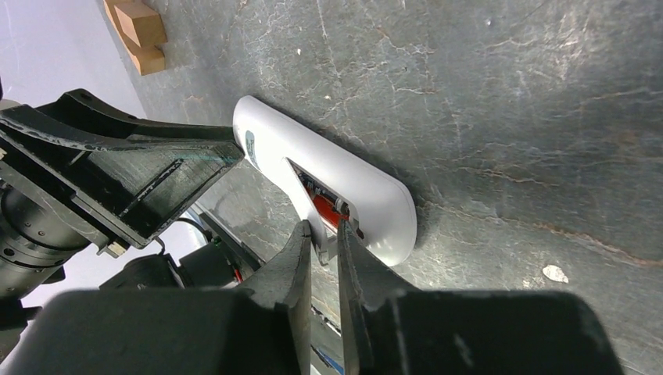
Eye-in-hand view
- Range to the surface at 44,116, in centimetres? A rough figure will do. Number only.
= 19
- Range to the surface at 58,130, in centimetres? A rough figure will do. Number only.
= 18
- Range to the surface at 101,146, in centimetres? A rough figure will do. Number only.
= 18
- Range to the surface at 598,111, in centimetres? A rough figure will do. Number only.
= 8
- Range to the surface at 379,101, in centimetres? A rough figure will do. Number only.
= 13
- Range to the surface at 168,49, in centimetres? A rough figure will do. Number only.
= 32
